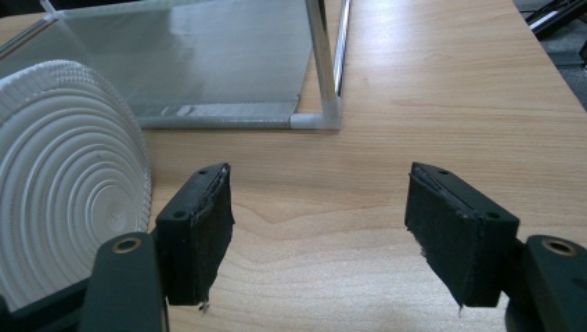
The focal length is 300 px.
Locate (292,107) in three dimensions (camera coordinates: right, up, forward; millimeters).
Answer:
(0, 46, 237)

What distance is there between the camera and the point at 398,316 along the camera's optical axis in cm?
13.8

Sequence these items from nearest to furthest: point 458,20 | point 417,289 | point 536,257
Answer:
point 536,257
point 417,289
point 458,20

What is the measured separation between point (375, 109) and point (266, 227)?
11.9 centimetres

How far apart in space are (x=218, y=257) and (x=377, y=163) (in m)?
0.136

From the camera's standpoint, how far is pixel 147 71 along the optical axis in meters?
0.317

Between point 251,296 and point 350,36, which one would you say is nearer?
point 251,296

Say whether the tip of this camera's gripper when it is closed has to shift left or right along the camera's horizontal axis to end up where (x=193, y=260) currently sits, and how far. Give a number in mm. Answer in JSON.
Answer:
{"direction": "left", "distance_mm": 31}

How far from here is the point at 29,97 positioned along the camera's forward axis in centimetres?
12.6

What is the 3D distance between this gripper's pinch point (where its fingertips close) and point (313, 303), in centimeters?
7.0

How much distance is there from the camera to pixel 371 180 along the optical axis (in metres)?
0.186

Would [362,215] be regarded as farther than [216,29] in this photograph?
No

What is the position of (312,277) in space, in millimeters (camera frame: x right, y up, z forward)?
(10, -58, 155)

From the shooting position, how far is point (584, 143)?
178 mm

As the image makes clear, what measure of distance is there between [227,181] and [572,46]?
1428 mm

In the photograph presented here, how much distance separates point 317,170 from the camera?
0.198m

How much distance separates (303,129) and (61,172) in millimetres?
146

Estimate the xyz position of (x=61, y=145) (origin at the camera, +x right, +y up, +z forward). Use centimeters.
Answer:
(-10.5, 0.9, 13.6)

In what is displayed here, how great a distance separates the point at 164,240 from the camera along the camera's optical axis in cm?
6.7

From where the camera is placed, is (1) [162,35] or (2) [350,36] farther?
(1) [162,35]

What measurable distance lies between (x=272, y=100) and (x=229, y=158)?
0.064m

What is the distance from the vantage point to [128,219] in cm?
17.6

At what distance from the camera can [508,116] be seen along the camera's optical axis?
0.200 metres

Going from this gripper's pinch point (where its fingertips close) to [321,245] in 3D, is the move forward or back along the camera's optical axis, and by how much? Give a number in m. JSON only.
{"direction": "forward", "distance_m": 0.053}

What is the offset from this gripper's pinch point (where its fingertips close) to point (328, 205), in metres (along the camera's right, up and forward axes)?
(0.013, -0.017, 0.068)

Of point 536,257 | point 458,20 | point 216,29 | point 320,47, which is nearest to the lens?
point 536,257

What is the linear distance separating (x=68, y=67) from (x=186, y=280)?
143 mm
